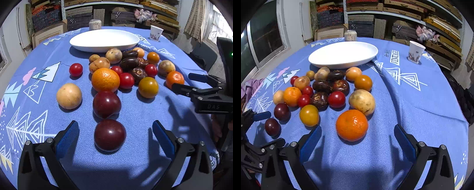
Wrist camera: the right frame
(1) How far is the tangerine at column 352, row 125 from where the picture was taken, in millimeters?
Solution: 109 millimeters.
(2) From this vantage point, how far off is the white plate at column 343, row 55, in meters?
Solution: 0.317 meters.
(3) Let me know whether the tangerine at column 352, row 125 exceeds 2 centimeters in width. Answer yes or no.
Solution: Yes.
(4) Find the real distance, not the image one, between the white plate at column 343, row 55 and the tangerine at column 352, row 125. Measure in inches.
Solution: 11.7 inches.
